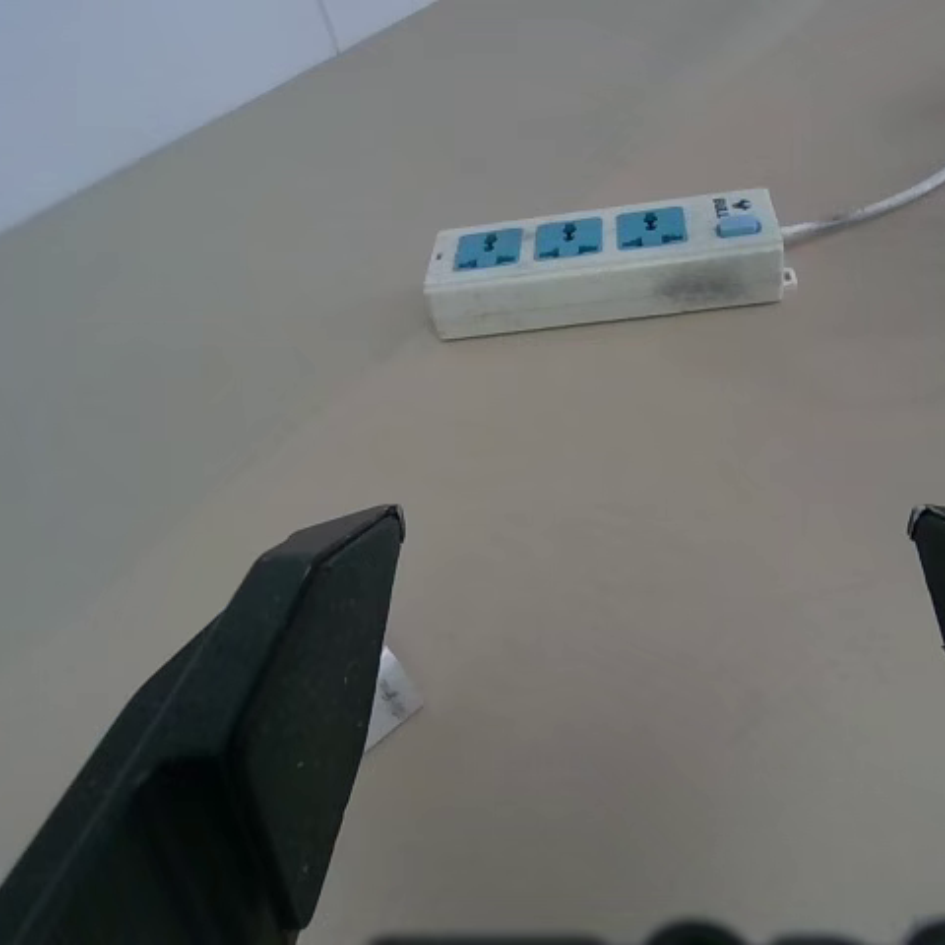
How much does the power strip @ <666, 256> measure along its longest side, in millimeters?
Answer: Looks like 171 mm.
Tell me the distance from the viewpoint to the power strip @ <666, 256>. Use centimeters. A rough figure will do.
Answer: The power strip @ <666, 256> sits about 37 cm away.
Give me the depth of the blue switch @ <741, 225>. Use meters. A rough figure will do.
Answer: 0.37 m or so.
